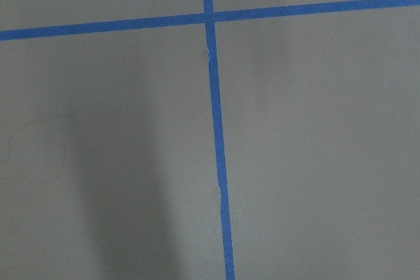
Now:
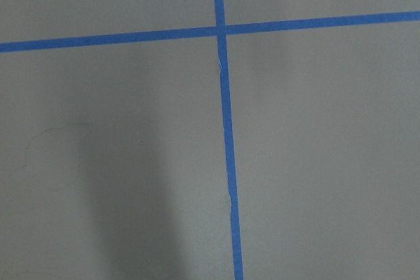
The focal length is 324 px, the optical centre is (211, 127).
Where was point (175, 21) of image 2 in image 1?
[162, 8]
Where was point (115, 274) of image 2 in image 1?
[103, 269]
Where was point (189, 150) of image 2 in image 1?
[178, 142]
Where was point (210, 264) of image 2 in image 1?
[200, 257]
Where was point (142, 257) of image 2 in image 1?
[131, 251]
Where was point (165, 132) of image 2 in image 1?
[153, 123]
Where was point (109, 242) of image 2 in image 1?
[97, 236]
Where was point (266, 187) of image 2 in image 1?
[256, 178]
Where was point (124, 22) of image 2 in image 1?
[109, 10]
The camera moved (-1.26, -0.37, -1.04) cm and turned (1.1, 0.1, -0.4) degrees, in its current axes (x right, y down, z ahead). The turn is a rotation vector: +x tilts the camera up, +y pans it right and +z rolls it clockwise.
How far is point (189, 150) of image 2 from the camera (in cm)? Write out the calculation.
Same point in image 1: (178, 142)
Lens distortion: small
With the camera's turn undone = (178, 142) rotated by (-1.1, -0.1, 0.4) degrees = (177, 148)
Parallax in x = 177 − 189 = -12 px
Pixels from centre = 177 − 211 = -34 px
Depth = (focal length × move right − pixels from centre × move ahead) ÷ parallax = (324 × (-1.26) − (-34) × (-1.04)) ÷ (-12) = (-408.24 − 35.36) ÷ (-12) = -443.6 ÷ (-12) = 37.0 cm
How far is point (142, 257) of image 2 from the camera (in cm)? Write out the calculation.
Same point in image 1: (131, 251)
Lens distortion: small
With the camera's turn undone = (131, 251) rotated by (-1.1, -0.1, 0.4) degrees = (129, 258)
Parallax in x = 129 − 142 = -13 px
Pixels from centre = 129 − 211 = -82 px
Depth = (focal length × move right − pixels from centre × move ahead) ÷ parallax = (324 × (-1.26) − (-82) × (-1.04)) ÷ (-13) = (-408.24 − 85.28) ÷ (-13) = -493.52 ÷ (-13) = 38.0 cm
